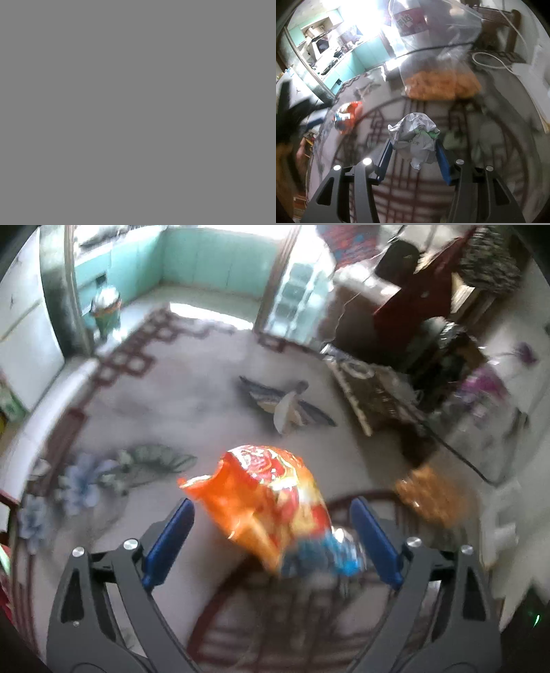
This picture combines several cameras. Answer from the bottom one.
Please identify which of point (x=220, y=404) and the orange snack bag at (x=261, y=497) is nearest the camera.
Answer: the orange snack bag at (x=261, y=497)
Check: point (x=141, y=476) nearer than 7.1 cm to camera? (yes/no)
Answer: no
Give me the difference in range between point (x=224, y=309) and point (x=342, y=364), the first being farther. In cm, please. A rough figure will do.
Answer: about 133 cm
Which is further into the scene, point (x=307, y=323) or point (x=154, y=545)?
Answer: point (x=307, y=323)
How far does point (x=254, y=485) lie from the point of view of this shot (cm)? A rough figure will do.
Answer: about 15 cm
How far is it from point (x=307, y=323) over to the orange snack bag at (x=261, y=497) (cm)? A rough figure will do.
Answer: about 82 cm
